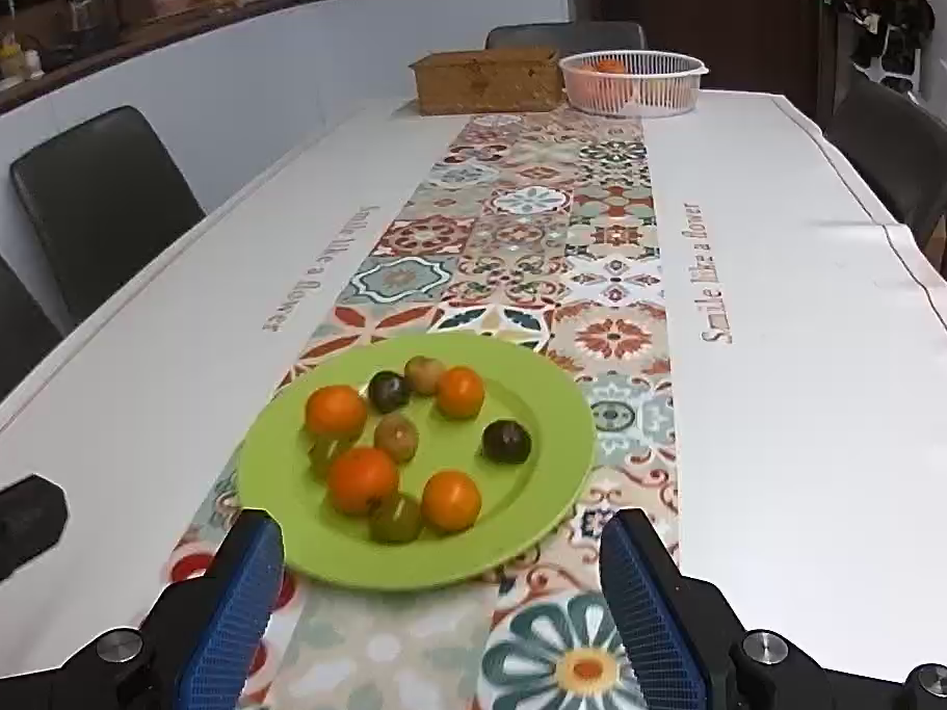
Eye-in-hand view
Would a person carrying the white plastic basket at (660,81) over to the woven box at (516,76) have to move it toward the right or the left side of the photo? left
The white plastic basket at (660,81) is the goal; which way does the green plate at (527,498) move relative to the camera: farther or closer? farther
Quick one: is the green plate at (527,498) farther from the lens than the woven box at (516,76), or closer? closer
